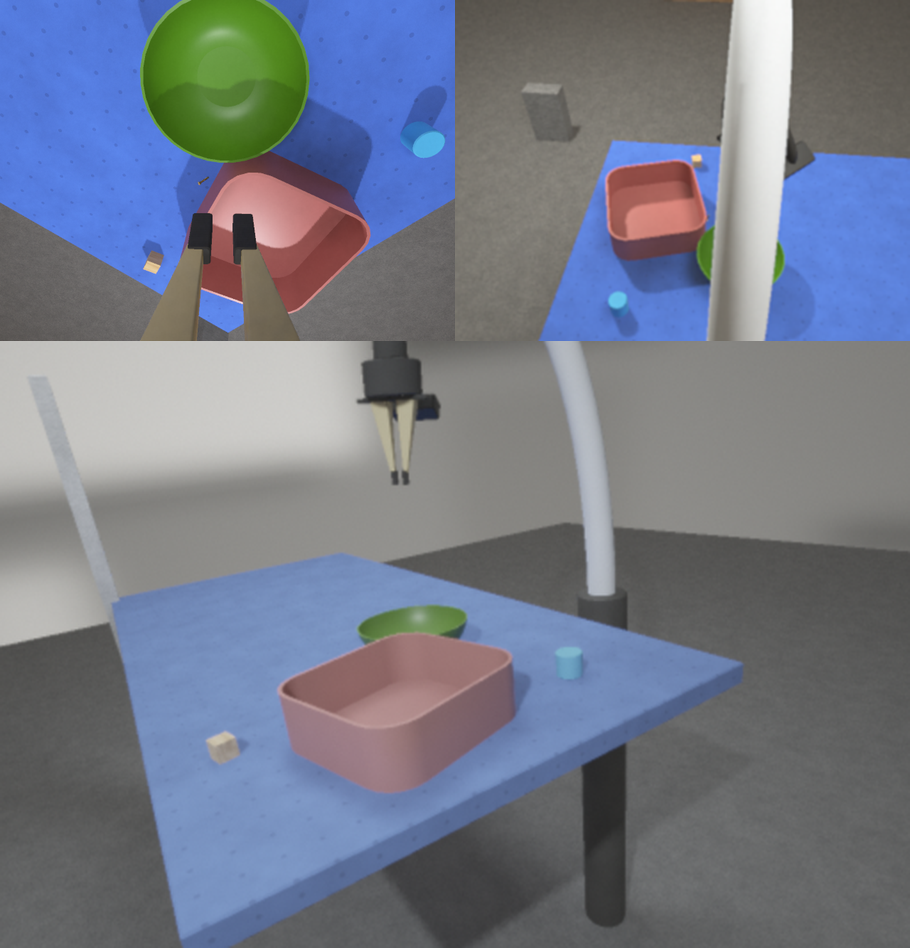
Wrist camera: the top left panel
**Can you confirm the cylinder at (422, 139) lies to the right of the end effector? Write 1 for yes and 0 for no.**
1

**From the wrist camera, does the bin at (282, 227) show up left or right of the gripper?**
right

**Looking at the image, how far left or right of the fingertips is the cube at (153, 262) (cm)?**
left: 11.9 cm

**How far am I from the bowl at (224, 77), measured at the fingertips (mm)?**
253 mm

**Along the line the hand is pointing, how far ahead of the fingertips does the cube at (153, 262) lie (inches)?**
9.6 in

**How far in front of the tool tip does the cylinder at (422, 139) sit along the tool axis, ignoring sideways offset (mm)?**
212 mm

